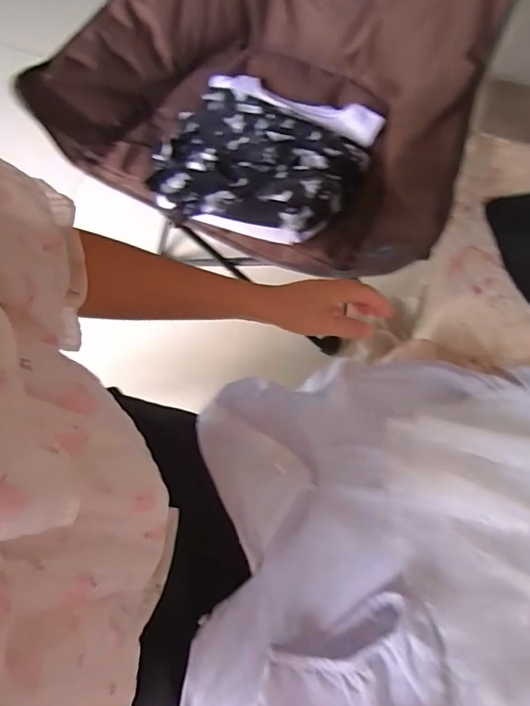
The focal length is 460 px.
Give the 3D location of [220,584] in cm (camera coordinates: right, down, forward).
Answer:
(-4.2, 23.4, 50.6)

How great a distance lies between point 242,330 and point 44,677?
75.3 cm

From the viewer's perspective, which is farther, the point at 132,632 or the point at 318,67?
the point at 318,67

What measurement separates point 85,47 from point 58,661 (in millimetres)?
693

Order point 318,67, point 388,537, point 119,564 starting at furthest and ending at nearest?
point 318,67 → point 388,537 → point 119,564

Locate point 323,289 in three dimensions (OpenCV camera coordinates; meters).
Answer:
(0.062, -0.068, 0.468)

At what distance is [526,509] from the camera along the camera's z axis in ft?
1.253

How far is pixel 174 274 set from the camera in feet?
1.390

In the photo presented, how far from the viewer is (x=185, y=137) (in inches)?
26.60

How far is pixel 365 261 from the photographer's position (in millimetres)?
562

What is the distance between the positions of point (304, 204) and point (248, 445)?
332mm

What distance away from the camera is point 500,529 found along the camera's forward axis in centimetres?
38.3

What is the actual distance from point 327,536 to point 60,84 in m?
0.651

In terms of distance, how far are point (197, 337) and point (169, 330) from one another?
0.058m

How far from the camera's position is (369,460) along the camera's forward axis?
424 millimetres

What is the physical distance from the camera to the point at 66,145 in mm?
617

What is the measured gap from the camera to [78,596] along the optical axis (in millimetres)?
266

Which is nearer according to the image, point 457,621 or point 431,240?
point 457,621

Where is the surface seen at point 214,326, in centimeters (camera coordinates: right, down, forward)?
(-9.8, -6.2, 95.9)

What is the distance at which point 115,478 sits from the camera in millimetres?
264

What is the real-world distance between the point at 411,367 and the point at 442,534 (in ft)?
0.516

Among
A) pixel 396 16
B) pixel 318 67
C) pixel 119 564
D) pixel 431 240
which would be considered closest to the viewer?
pixel 119 564

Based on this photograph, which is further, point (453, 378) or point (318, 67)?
point (318, 67)
